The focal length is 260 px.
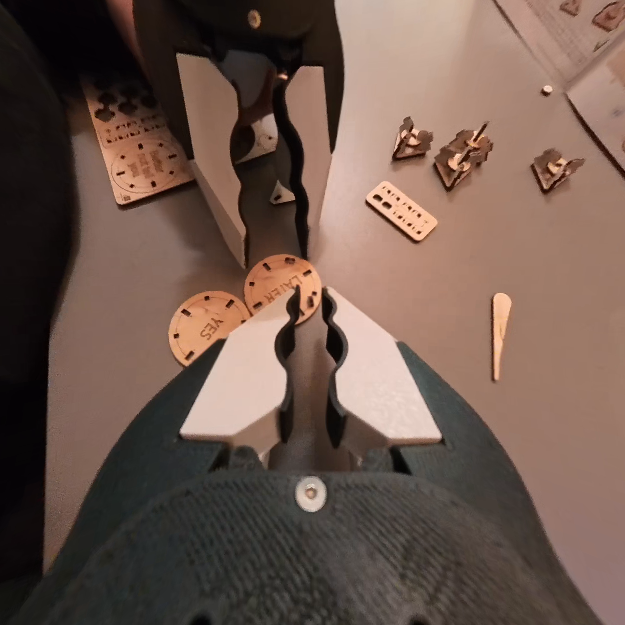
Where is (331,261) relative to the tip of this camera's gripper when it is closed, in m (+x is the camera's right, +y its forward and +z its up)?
(0.014, 0.036, 0.022)

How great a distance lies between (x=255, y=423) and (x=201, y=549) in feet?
0.09

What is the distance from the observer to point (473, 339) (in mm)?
174

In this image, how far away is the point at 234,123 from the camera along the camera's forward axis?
0.433ft

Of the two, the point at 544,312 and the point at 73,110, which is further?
the point at 73,110

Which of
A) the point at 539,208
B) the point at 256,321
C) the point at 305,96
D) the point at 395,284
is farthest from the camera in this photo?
the point at 539,208

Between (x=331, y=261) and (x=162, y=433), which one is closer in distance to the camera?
(x=162, y=433)

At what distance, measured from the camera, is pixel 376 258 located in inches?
7.48

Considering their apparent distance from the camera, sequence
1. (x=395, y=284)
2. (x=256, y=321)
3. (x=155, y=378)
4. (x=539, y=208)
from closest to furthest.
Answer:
(x=256, y=321)
(x=155, y=378)
(x=395, y=284)
(x=539, y=208)

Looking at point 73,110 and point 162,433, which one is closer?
point 162,433

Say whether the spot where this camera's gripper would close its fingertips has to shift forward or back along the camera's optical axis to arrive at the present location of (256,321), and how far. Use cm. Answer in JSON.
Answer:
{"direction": "back", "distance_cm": 5.0}

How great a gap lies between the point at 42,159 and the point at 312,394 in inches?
9.18

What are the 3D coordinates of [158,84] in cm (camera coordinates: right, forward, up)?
(-6.8, 11.5, 10.0)

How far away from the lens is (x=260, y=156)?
21.3 cm

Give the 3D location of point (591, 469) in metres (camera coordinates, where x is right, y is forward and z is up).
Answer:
(0.162, 0.152, -0.091)

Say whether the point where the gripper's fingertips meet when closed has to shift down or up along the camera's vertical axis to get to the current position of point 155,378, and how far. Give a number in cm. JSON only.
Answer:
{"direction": "down", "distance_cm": 5.5}

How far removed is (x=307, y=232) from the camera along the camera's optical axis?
0.17m

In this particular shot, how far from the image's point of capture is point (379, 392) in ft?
0.25

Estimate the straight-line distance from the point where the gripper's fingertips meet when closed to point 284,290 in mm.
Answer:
32

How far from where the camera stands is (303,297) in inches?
7.01

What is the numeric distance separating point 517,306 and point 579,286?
5.1cm

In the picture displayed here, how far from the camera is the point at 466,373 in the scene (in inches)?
6.58

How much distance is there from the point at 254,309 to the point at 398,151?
169mm

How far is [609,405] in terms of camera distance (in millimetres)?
163

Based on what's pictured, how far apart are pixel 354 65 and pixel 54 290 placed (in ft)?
1.02

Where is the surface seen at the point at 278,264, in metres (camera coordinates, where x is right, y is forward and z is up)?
(-0.024, 0.184, 0.034)

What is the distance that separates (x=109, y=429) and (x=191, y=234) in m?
0.14
